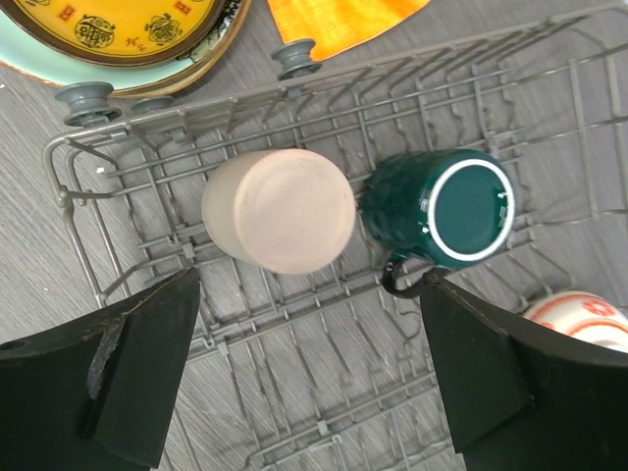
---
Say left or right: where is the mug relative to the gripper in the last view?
right
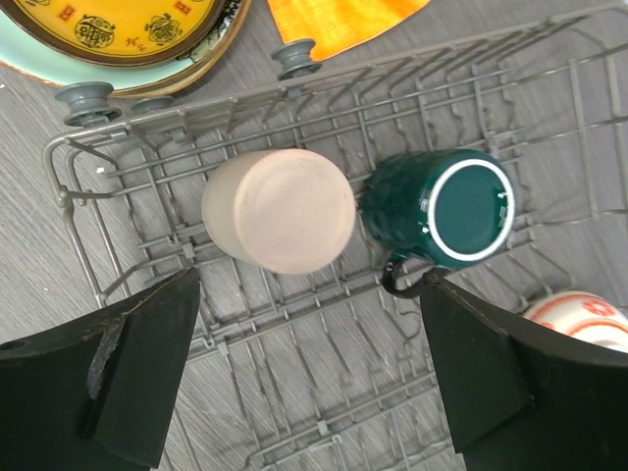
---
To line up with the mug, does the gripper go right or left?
right
